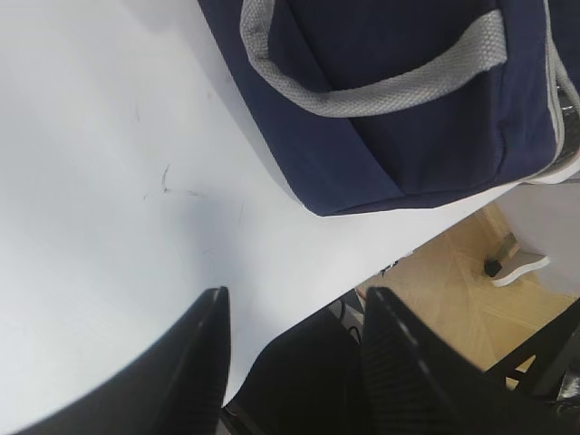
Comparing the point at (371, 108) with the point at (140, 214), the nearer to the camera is the point at (371, 108).
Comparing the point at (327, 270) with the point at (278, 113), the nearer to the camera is the point at (278, 113).
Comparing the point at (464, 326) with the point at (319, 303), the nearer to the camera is the point at (319, 303).
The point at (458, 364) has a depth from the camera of 0.081 m.
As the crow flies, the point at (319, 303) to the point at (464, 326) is 1.177 m.
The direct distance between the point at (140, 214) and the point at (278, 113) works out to 0.127 m.
